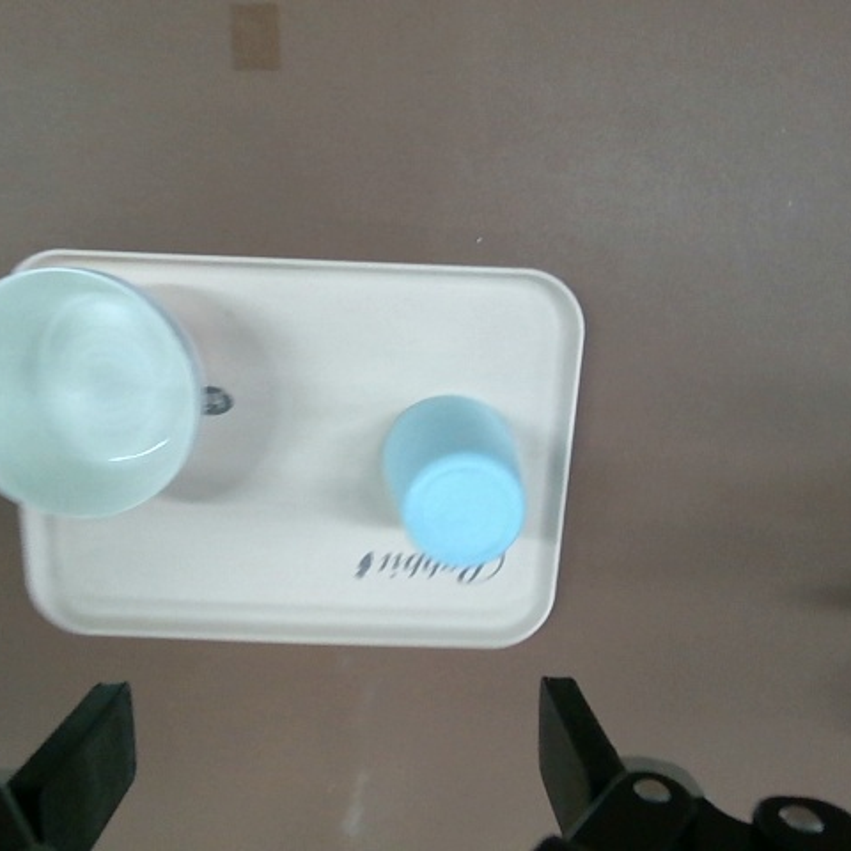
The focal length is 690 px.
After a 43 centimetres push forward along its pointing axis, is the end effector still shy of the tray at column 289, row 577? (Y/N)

N

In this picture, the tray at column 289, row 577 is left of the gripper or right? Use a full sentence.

In this image, the tray at column 289, row 577 sits on the gripper's left.

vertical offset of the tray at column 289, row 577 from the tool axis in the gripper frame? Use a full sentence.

For the arm to point straight at the tray at column 289, row 577, its up/down shift in the gripper's frame is 4.4 centimetres down.

